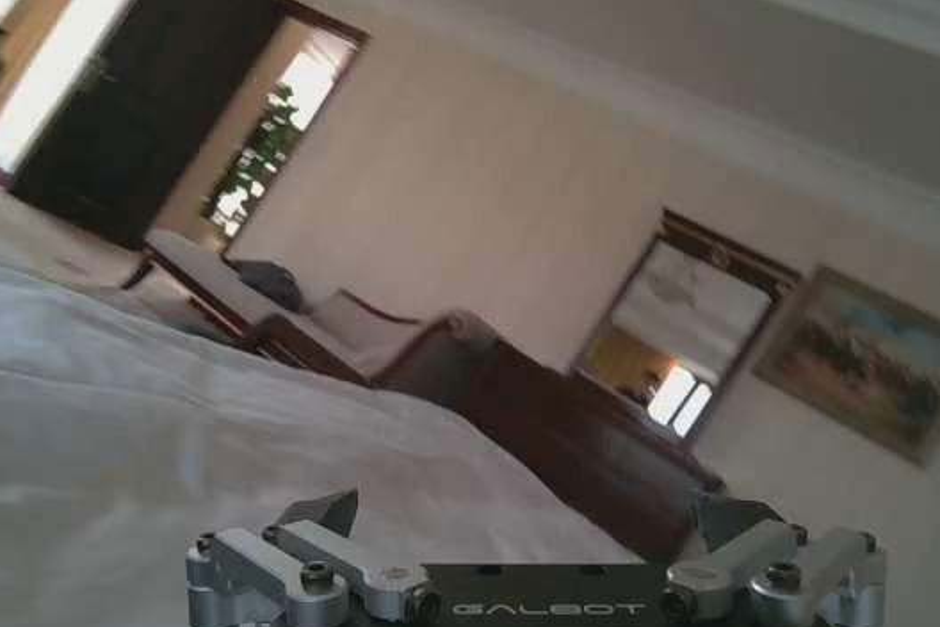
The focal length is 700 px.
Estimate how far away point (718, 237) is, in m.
3.366
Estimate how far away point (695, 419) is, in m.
3.242
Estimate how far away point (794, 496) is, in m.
3.081
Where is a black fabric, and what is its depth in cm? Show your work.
Pixel: (267, 276)
Endpoints: (240, 260), (303, 300)
Apparent size = √((303 - 240)² + (300 - 260)²) = 75 px
Physical size ≈ 40.1 cm
Distance = focal length × physical size / apparent size = 700 × 40.1 / 75 = 374.3 cm
